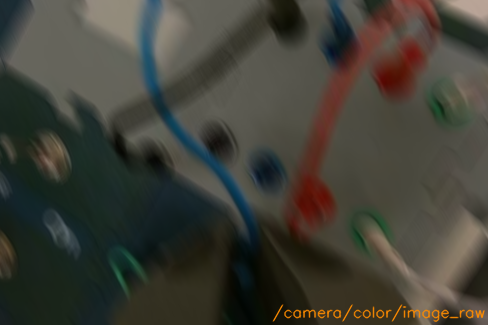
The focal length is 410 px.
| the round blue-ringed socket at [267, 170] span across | 14 millimeters |
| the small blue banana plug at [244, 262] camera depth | 129 millimeters |
